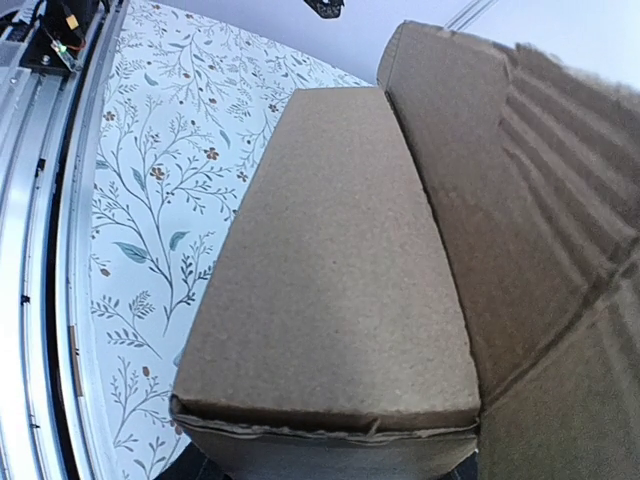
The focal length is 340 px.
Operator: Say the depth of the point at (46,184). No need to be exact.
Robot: It's about 9 inches away.
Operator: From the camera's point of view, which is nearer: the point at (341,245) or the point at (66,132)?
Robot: Going with the point at (341,245).
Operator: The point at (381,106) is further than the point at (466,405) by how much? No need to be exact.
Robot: 4 inches farther.
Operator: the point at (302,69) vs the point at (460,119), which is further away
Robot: The point at (302,69) sits farther back.
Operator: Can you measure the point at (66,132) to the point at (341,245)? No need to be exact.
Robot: I get 14 inches.
